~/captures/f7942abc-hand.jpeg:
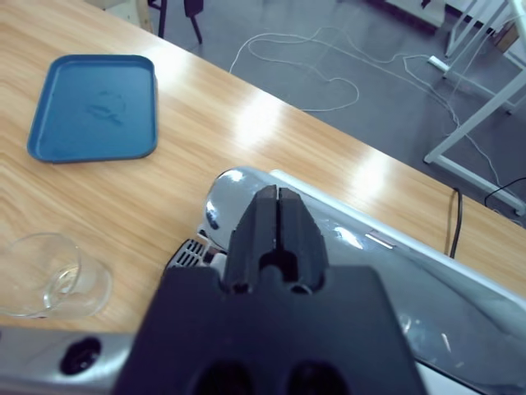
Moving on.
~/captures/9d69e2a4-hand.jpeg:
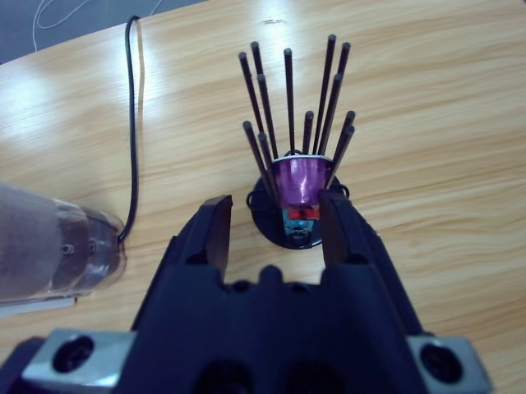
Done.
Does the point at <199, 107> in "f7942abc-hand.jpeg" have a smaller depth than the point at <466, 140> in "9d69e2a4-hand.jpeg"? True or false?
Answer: false
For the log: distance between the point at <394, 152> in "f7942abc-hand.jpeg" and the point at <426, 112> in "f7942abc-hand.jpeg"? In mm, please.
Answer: 637 mm
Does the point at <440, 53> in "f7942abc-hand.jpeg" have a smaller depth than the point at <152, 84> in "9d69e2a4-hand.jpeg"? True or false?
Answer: false
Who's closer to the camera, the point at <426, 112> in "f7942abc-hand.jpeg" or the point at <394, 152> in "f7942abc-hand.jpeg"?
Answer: the point at <394, 152> in "f7942abc-hand.jpeg"
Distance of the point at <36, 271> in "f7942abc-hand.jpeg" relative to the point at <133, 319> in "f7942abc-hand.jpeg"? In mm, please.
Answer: 124 mm
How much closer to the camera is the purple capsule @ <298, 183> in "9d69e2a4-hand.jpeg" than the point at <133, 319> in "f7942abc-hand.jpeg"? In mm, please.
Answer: 142 mm
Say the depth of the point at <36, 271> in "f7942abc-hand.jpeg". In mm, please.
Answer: 269 mm
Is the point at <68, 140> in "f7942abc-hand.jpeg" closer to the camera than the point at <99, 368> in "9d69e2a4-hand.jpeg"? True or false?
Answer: false
